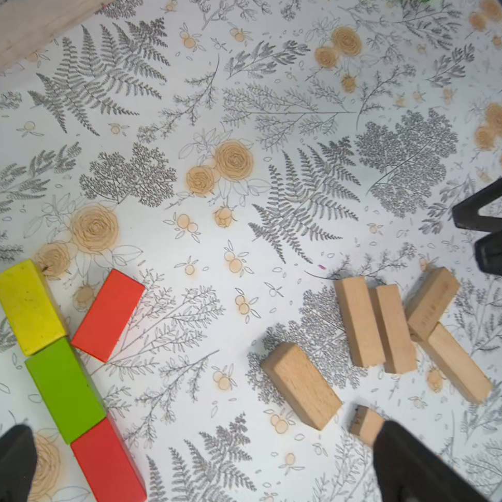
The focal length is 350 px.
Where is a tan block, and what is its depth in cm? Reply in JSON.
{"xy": [306, 391], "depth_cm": 27.6}
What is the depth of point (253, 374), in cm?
30.0
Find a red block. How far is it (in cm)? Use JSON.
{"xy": [99, 332], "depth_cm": 25.5}
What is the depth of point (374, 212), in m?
0.36
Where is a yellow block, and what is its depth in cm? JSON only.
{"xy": [19, 285], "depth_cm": 25.0}
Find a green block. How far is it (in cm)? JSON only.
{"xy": [65, 384], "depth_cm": 24.2}
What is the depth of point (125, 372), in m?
0.28
